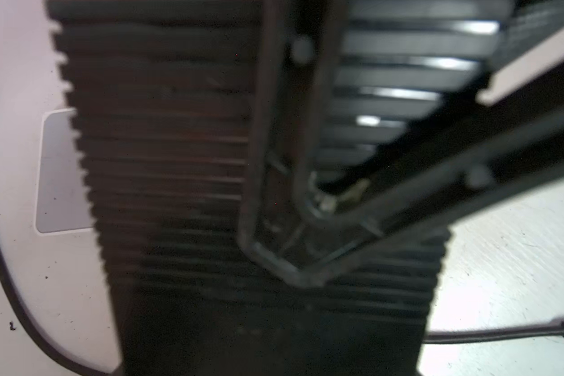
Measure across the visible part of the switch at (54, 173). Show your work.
Actual size ≈ 10.0 cm
Edges: (45, 116), (65, 231)
Size in pixels = √((65 - 45)² + (231 - 116)²) = 117 px
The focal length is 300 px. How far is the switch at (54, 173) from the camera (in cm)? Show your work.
Depth = focal length × actual size / size in pixels = 300 × 10.0 / 117 = 25.6 cm
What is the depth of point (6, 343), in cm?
25.0
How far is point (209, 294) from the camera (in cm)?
6.5
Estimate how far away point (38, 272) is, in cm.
26.0
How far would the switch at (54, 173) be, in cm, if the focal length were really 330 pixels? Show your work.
Depth = focal length × actual size / size in pixels = 330 × 10.0 / 117 = 28.2 cm
